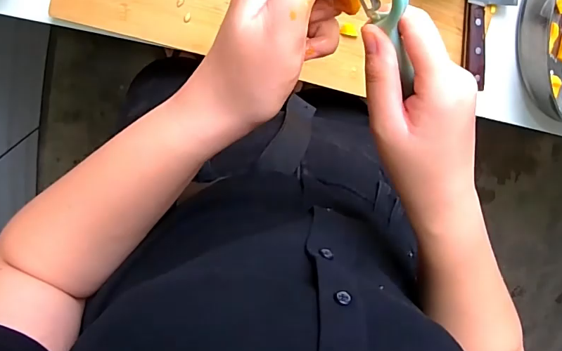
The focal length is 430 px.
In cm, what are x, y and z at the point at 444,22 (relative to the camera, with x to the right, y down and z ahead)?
(21.8, -19.2, 51.5)

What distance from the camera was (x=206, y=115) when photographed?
0.217 m

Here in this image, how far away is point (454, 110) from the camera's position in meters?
0.216

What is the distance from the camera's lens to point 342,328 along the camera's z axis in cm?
20.5

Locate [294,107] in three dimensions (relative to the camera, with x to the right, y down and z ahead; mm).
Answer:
(14, -71, 446)

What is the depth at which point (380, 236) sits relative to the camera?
0.343 meters

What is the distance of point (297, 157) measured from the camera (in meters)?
0.379

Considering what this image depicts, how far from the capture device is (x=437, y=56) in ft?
0.703

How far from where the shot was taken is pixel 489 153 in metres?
1.424

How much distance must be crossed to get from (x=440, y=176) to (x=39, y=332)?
25.1 centimetres

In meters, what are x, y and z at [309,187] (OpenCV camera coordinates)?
(0.023, 0.010, 0.347)

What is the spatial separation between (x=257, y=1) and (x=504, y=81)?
531mm

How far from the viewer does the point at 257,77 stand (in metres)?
0.200

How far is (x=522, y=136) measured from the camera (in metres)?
1.396
